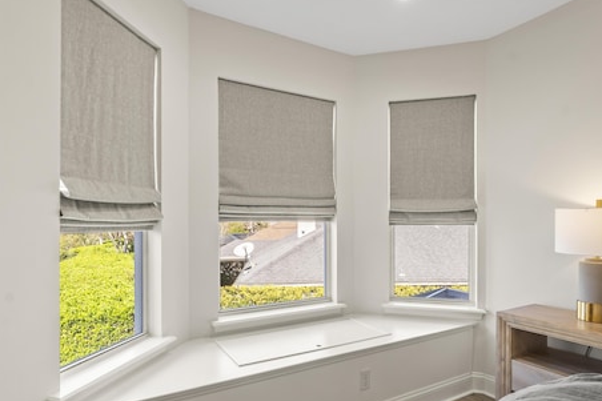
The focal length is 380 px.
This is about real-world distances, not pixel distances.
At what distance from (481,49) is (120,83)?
2.60 metres

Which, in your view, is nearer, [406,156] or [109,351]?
[109,351]

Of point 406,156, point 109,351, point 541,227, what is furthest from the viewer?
point 406,156

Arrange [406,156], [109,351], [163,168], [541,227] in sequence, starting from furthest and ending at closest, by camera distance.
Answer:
[406,156]
[541,227]
[163,168]
[109,351]

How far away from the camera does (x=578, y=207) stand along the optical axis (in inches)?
96.5

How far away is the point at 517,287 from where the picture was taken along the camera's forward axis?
2.74m

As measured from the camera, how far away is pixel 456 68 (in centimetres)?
303

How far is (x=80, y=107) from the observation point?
1.63 metres

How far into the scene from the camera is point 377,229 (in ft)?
10.2

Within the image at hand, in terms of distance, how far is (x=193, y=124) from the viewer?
2473 mm

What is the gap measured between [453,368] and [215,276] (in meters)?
1.87

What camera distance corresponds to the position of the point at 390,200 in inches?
122

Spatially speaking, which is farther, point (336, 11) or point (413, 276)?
point (413, 276)

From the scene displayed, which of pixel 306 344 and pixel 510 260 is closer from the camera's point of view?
pixel 306 344

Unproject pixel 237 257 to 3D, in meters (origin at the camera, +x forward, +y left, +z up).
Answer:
(2.68, 0.45, -0.41)

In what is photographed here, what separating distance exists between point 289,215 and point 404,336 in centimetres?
115

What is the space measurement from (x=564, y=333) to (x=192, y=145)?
7.86 ft

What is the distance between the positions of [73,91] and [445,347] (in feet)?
9.10

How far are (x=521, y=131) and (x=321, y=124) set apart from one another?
144cm

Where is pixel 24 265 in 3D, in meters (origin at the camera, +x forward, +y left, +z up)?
(1.27, 0.95, -0.22)

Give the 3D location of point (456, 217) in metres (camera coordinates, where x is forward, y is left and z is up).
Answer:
(2.99, -1.21, -0.14)

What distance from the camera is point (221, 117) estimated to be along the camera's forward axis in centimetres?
260

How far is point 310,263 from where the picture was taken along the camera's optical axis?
2999 millimetres
